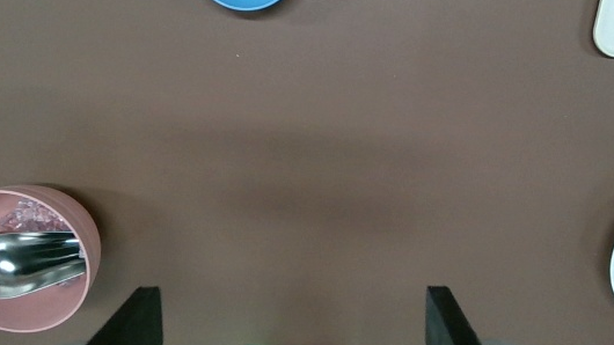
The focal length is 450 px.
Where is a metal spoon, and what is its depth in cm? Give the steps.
Position in the image: (7, 265)
Endpoints: (16, 232), (18, 295)
Size in the image = √((18 − 16)² + (295 − 232)²) = 63 px
Actual size ≈ 8.5 cm
Depth = focal length × actual size ÷ size in the image = 450 × 8.5 ÷ 63 = 60.7 cm
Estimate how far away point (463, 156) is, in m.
0.611
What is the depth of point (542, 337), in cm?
67.1
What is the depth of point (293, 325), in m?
0.675
